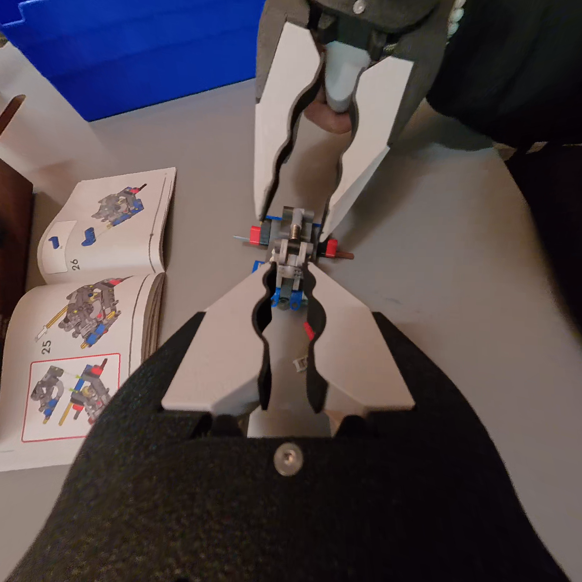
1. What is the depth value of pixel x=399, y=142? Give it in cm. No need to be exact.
26 cm
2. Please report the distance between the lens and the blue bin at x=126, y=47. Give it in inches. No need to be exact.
10 in
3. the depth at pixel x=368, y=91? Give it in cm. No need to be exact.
13 cm
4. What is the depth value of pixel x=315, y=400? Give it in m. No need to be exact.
0.08 m
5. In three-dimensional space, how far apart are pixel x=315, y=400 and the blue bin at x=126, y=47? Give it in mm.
395 mm
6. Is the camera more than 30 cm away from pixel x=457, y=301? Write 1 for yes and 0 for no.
0
